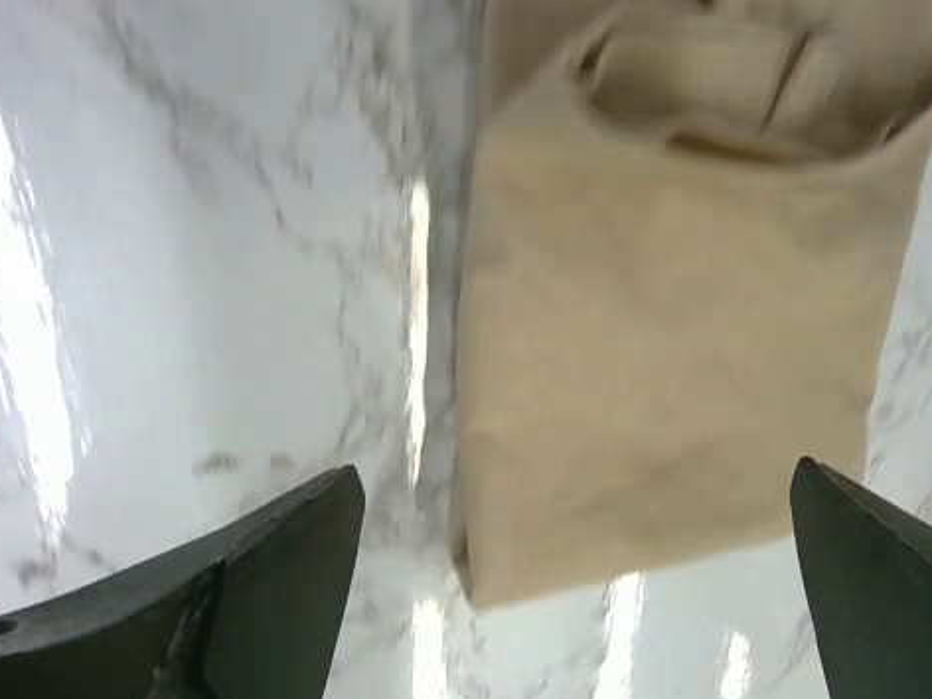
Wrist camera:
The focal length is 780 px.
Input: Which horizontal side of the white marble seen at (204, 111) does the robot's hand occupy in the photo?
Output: right
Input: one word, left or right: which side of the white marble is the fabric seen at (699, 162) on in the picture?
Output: right
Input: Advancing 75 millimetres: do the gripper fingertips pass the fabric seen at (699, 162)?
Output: no
